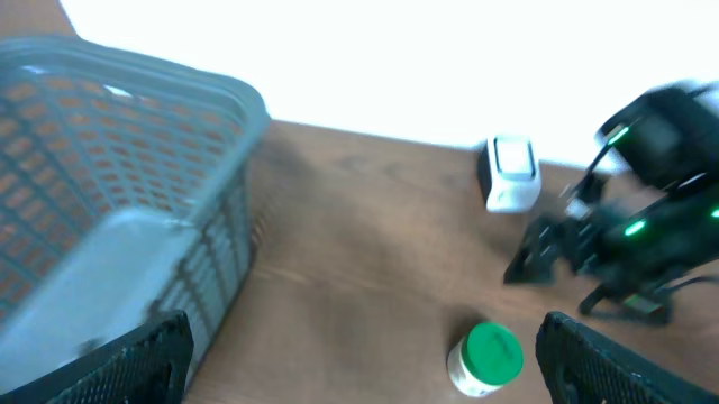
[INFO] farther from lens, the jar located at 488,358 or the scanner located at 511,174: the scanner
